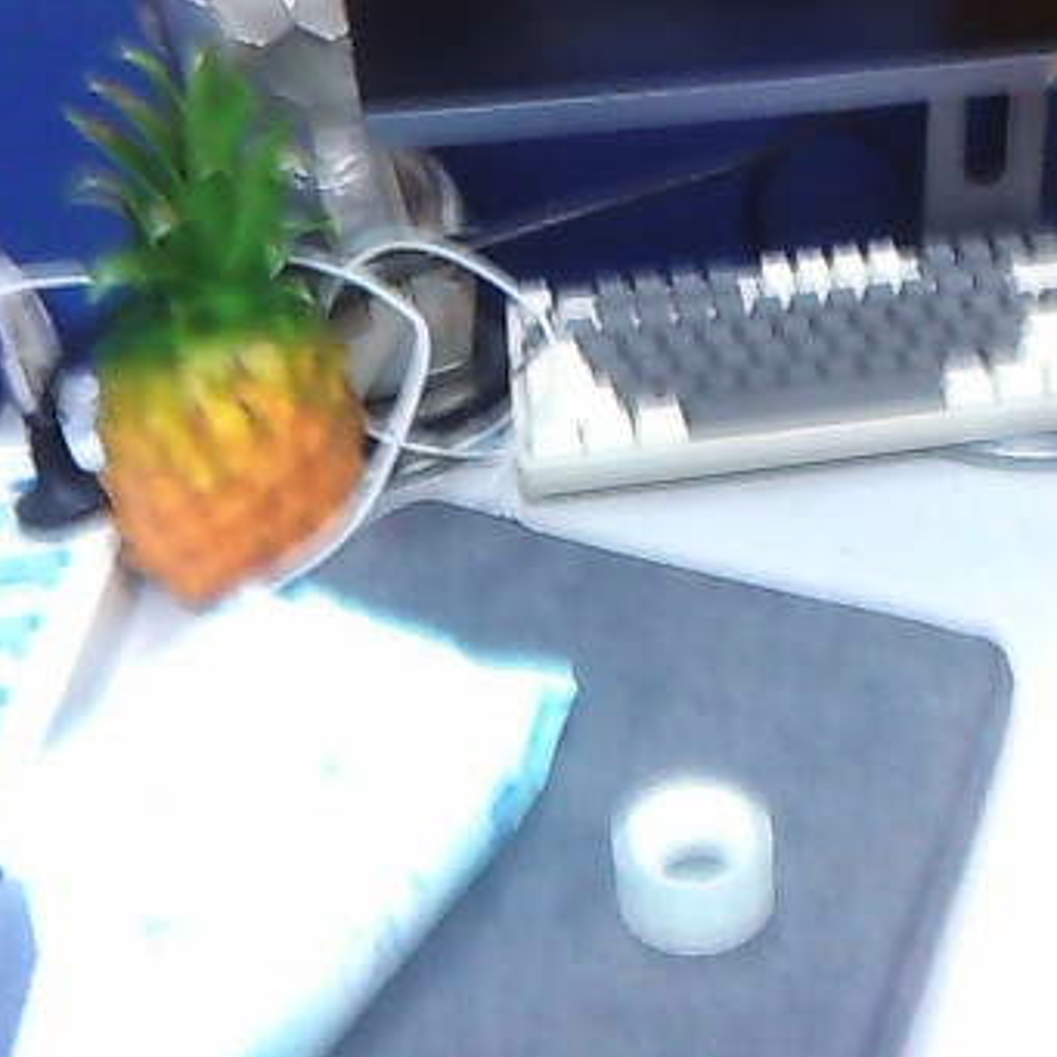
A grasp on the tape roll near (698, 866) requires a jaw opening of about 44 millimetres.
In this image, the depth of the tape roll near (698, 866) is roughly 401 millimetres.
